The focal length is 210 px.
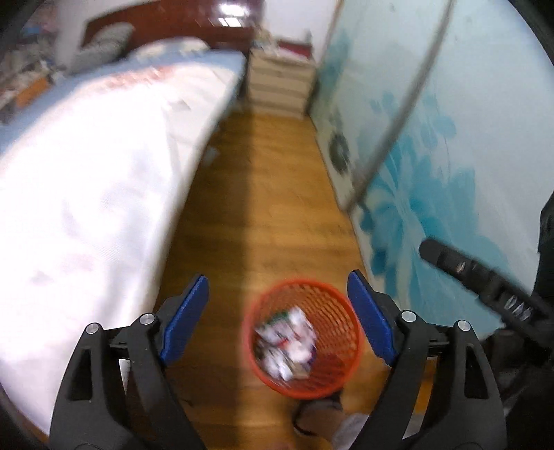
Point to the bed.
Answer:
(87, 194)

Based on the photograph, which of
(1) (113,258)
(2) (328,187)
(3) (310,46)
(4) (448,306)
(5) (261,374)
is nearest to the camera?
(1) (113,258)

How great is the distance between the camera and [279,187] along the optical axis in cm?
105.3

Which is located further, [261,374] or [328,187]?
[328,187]

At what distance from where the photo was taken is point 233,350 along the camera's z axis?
1.825 feet

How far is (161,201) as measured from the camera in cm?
23.5

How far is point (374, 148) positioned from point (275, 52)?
1193 millimetres

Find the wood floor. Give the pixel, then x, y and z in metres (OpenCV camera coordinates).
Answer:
[270,194], at (-0.032, -0.139, 1.005)

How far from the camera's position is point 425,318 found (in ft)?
1.59

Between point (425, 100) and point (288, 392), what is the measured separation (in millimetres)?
908

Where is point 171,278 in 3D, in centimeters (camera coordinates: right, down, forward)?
(-35.9, 18.6, 64.7)

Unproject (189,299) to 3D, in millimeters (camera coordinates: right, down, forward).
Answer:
(-40, 34, 87)

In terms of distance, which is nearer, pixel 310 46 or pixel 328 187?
pixel 328 187

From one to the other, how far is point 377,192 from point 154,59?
1559 mm

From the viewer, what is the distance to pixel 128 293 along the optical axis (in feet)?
0.53

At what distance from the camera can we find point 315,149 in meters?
1.40

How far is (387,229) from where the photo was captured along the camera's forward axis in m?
0.73

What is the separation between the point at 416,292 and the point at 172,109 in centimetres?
82.7

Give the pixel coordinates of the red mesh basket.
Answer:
[263, 360]

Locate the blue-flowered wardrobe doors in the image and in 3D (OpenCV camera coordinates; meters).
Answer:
(450,173), at (0.495, -0.144, 0.450)

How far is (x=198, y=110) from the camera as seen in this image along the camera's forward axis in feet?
1.38
